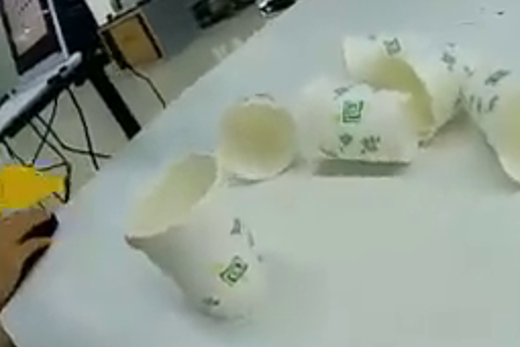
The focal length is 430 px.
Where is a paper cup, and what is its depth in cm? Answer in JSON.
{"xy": [184, 229], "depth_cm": 22.0}
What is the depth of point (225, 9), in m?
4.977
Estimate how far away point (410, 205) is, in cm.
29.4
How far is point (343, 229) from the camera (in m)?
0.300
